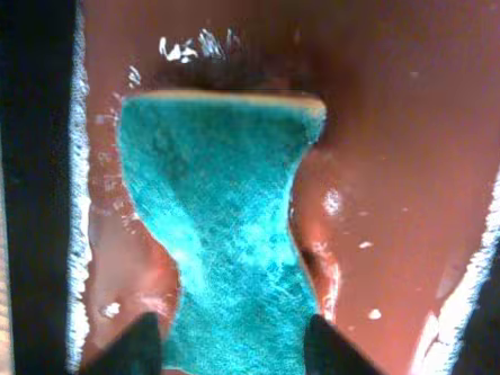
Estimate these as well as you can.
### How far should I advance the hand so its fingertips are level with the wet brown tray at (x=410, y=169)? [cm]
5.8 centimetres.

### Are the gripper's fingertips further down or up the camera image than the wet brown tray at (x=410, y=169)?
Down.

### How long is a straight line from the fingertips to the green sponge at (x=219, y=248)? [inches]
1.3 inches.

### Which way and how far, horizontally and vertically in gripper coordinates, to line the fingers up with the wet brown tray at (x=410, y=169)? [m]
Right 0.068 metres and up 0.023 metres.

